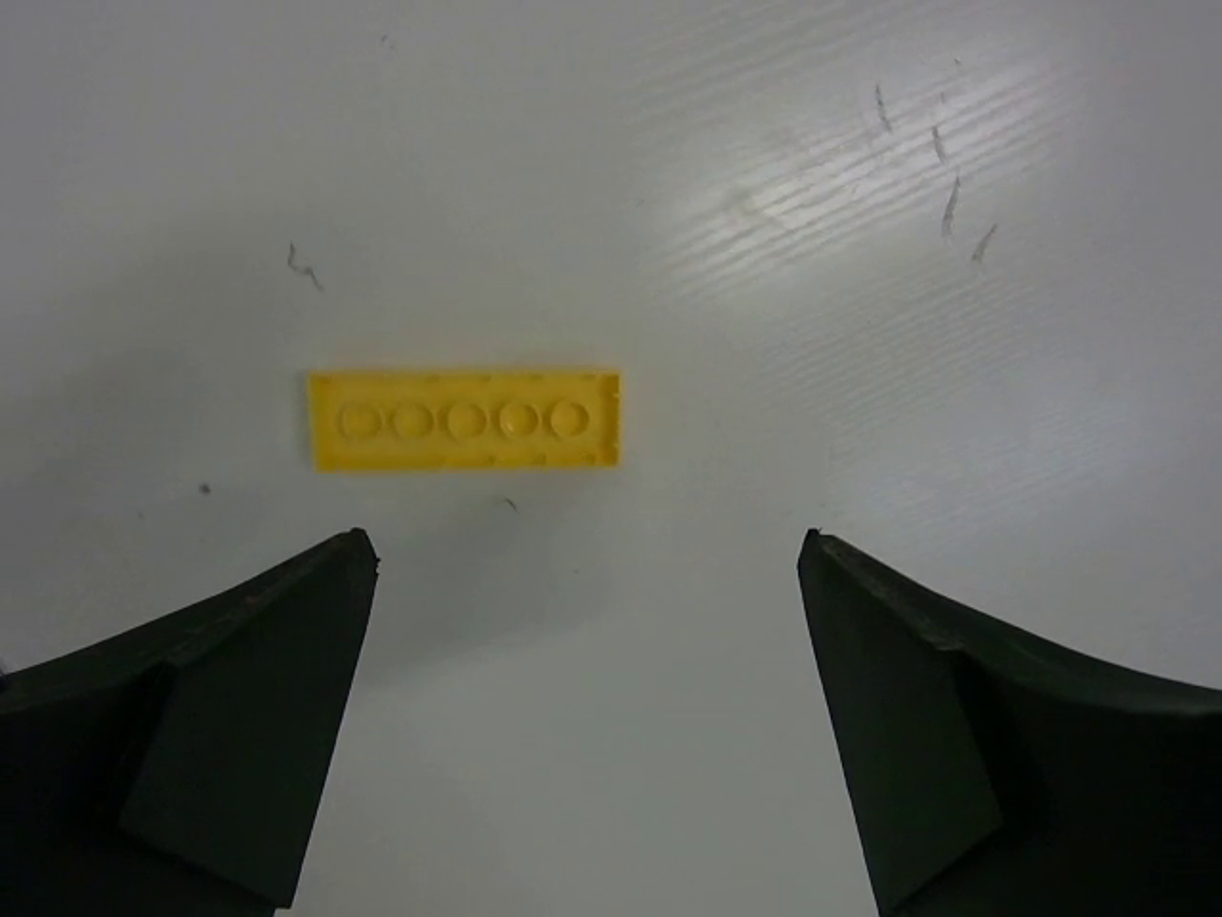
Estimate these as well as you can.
Query: Is the yellow plastic lego plate at (537,419) small enough across to fit a 6cm opening? Return a boolean.
Result: True
Query: Sanity check: how long is the yellow plastic lego plate at (537,419) really? Report lengths in centimeters. Use a full sentence.
Result: The longest measurement of the yellow plastic lego plate at (537,419) is around 9.5cm.
